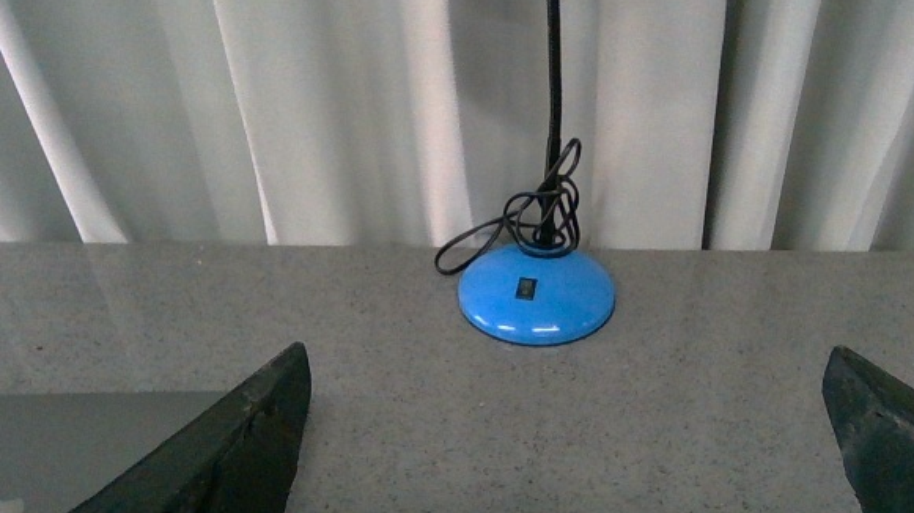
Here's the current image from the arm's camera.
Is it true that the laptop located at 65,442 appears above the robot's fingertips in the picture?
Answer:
No.
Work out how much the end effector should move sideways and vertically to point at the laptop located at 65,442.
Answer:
29.8 centimeters to the left, 26.1 centimeters down.
